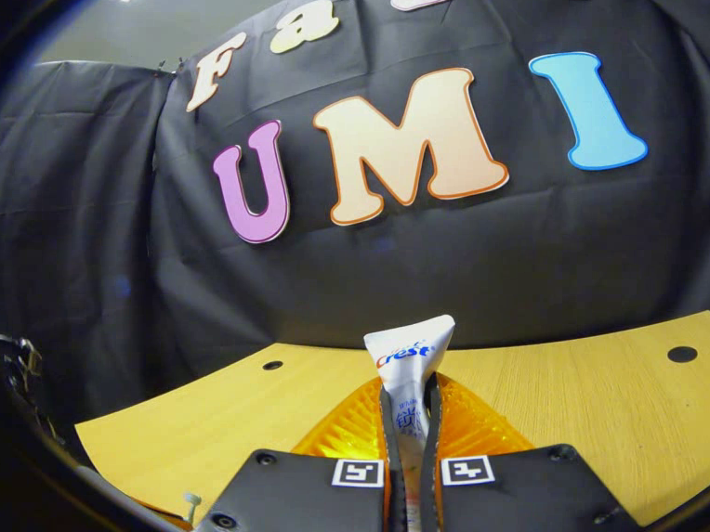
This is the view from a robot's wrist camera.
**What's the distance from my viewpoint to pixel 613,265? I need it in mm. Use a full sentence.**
Pixel 613,265 has a depth from the camera of 408 mm.

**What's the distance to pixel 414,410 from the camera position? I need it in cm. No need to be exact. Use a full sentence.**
The range from the camera to pixel 414,410 is 11 cm.

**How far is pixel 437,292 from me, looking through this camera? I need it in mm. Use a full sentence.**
Pixel 437,292 lies at roughly 604 mm from the camera.

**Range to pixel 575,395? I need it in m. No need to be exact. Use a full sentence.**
Pixel 575,395 is at a depth of 0.31 m.

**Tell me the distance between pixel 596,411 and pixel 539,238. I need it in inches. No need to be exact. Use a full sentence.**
Measured point to point, pixel 596,411 and pixel 539,238 are 15 in apart.

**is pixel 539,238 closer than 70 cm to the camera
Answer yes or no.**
yes

